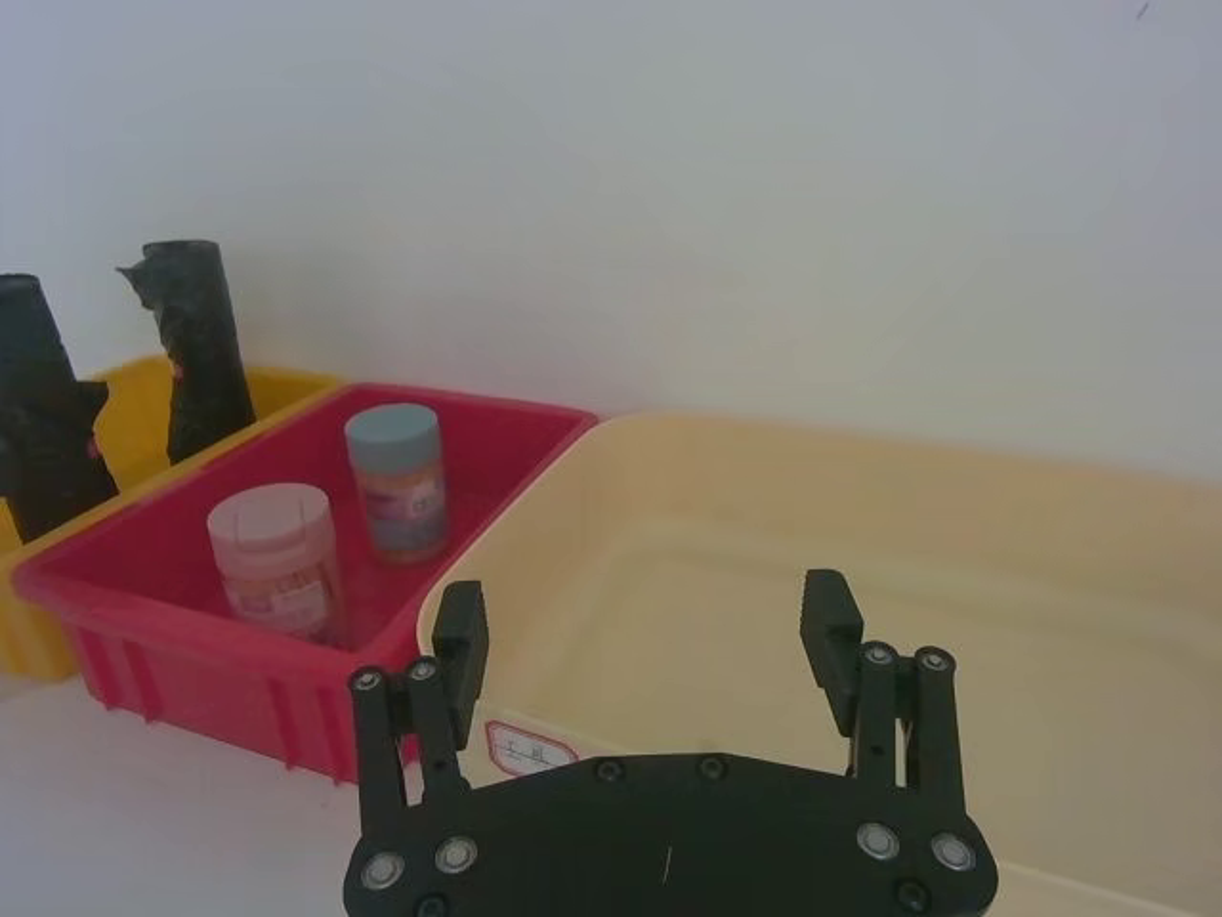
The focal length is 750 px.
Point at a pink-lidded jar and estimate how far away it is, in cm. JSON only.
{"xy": [279, 556], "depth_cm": 31.1}
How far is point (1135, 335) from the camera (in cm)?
35.1
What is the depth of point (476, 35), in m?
0.390
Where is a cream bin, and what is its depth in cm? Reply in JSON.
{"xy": [862, 444], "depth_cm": 40.0}
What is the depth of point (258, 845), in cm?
27.7
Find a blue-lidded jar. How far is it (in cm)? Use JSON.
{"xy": [394, 480], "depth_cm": 39.8}
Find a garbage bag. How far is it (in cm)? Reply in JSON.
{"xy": [189, 352], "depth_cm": 45.0}
